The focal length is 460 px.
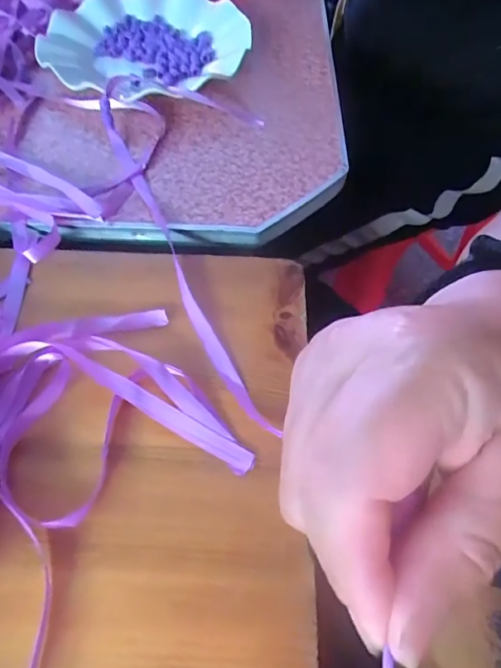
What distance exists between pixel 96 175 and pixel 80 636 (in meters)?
0.293

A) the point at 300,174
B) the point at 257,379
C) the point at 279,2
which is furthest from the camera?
the point at 279,2

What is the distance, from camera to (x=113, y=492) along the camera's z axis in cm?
22.6

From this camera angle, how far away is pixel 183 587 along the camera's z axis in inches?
8.07

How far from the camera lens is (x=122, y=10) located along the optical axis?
17.87 inches

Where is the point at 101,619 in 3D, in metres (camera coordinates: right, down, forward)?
(-0.063, 0.121, 0.198)

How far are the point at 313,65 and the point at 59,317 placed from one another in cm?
33.5

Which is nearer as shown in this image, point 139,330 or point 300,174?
point 139,330

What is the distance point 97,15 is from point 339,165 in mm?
305

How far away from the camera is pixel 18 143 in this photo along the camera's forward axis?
14.42 inches

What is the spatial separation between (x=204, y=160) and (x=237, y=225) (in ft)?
0.246

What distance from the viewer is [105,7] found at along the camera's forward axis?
17.87 inches

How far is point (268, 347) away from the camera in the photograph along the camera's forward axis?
270mm

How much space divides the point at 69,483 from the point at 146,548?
0.164 ft

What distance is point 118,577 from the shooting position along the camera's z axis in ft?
0.675

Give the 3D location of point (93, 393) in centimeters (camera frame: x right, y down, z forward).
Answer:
(-8.5, 3.2, 25.0)

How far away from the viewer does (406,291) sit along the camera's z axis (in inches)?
50.62

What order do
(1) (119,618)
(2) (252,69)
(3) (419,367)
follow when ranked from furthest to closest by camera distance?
1. (2) (252,69)
2. (1) (119,618)
3. (3) (419,367)

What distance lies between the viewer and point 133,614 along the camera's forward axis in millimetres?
199

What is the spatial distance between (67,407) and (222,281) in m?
0.118

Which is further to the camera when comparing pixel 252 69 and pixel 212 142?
pixel 252 69

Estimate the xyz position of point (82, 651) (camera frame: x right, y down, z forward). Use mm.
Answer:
(-69, 131, 193)

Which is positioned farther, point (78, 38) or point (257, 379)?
point (78, 38)
